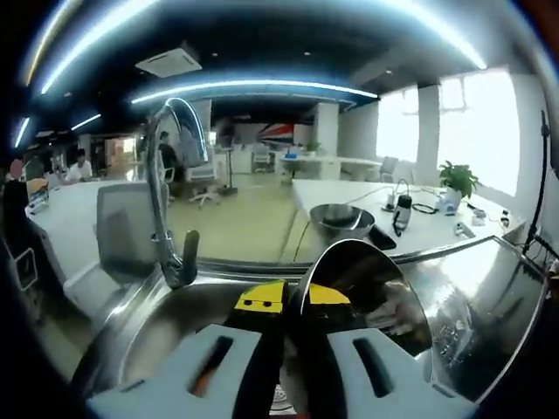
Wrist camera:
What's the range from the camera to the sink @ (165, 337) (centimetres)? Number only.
18.9
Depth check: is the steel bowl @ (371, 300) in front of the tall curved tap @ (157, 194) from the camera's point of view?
yes
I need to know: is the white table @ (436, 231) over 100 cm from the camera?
no
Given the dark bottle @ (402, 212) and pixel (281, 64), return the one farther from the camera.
pixel (281, 64)
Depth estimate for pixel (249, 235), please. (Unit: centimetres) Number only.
222.6
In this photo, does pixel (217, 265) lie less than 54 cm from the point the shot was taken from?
yes
